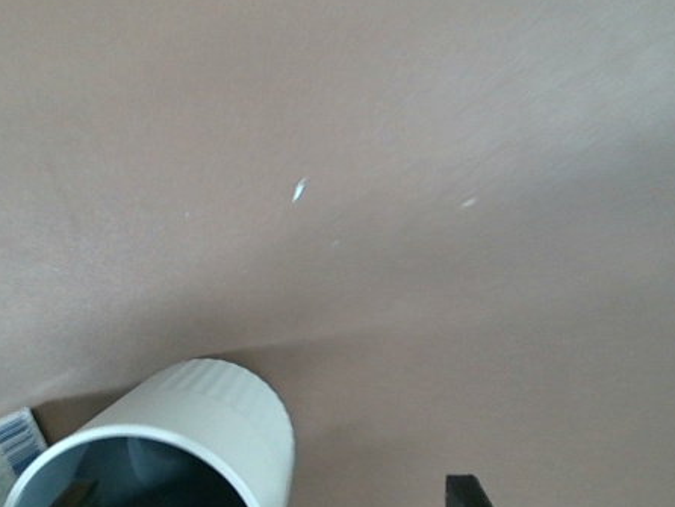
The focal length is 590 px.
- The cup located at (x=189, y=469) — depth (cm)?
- 24.8 centimeters
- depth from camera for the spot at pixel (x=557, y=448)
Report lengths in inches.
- 9.9 inches
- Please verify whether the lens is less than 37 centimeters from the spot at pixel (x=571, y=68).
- Yes
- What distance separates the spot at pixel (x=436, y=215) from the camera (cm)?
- 24.8 centimeters
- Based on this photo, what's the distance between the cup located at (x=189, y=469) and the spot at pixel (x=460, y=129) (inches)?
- 7.3 inches
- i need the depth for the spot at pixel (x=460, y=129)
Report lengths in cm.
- 24.6 centimeters
